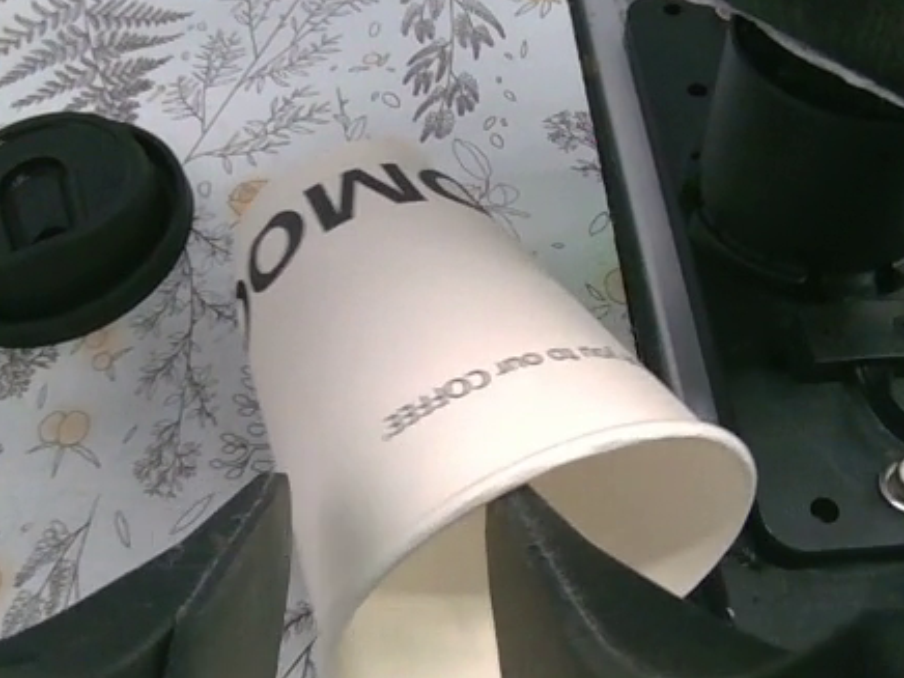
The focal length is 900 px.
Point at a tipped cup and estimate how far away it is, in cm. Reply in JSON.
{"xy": [455, 339], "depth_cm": 15.2}
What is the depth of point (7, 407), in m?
0.258
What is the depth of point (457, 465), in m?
0.134
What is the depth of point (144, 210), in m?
0.272
